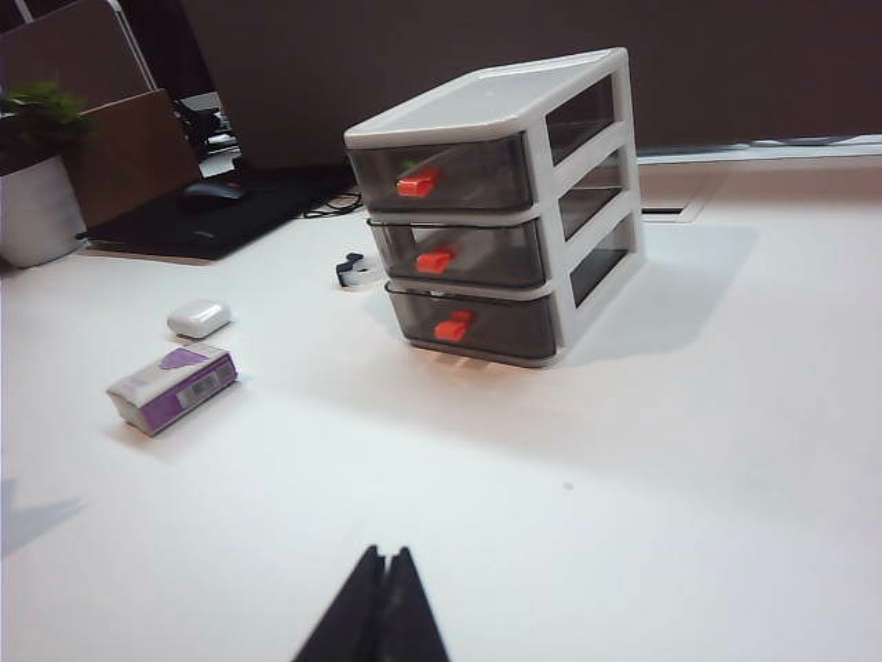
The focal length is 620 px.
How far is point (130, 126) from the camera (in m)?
1.072
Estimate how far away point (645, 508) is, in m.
0.291
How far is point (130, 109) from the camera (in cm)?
106.8
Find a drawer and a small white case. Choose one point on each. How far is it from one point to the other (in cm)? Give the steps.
Drawer: pixel (427, 251), depth ≈ 41.5 cm
Small white case: pixel (197, 317), depth ≈ 56.9 cm
Gap in the image plane ≈ 21.7 cm
Depth gap = 56.9 - 41.5 = 15.4 cm
Total distance = √(gap in the image plane² + depth gap²) = √(21.7² + 15.4²) = 26.6 cm
